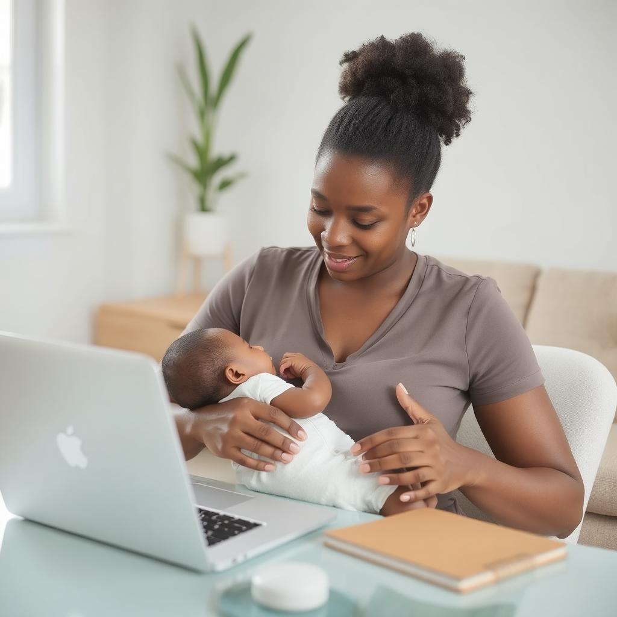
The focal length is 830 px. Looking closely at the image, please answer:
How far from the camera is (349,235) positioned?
1.35 meters

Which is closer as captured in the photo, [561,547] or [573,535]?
[561,547]

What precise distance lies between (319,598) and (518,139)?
2.91 meters

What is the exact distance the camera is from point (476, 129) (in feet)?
11.4

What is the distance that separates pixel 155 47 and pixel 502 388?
3075 mm

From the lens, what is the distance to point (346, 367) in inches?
54.4

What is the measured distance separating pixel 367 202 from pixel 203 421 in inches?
17.1

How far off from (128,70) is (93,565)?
324 cm

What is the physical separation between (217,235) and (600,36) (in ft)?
6.08

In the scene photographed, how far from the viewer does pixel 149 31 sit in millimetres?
3852

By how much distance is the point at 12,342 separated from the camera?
2.90 ft

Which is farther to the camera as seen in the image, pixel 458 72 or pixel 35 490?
pixel 458 72

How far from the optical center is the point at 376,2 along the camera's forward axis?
3.64 meters

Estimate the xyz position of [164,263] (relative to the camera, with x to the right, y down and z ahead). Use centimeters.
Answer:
(-71, -22, 412)

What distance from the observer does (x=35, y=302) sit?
3.52 meters

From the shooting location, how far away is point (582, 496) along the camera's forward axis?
1286mm

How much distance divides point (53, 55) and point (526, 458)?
2915 mm

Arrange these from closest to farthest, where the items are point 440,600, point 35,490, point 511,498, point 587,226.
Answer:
point 440,600, point 35,490, point 511,498, point 587,226

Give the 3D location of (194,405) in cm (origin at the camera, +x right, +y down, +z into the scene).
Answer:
(-19, 16, 140)

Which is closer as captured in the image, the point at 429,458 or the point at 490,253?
the point at 429,458

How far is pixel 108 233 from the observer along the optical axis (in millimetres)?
3869

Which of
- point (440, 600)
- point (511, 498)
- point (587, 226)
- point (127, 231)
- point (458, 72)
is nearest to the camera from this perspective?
point (440, 600)

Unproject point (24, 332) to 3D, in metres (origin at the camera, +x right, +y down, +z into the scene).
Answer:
(-1.19, 0.10, 3.50)
